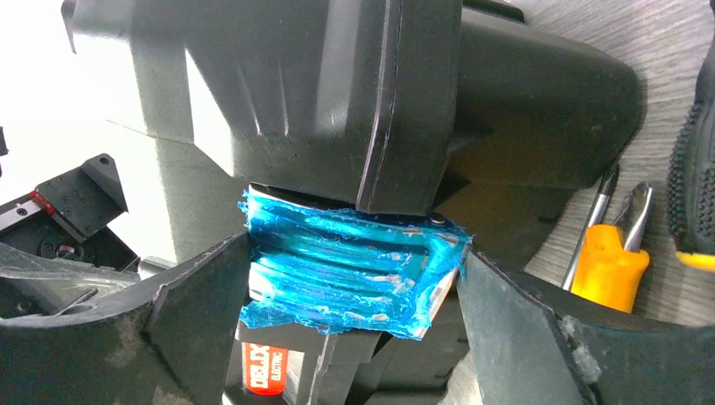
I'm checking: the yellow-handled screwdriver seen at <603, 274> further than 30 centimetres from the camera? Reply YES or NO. NO
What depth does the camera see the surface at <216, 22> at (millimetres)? 115 millimetres
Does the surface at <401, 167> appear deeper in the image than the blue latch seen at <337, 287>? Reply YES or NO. NO
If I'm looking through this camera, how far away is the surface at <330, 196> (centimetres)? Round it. 13 centimetres
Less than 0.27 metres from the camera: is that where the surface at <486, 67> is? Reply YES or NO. YES
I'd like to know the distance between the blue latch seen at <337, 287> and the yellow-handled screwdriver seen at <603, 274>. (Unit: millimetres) 97 millimetres
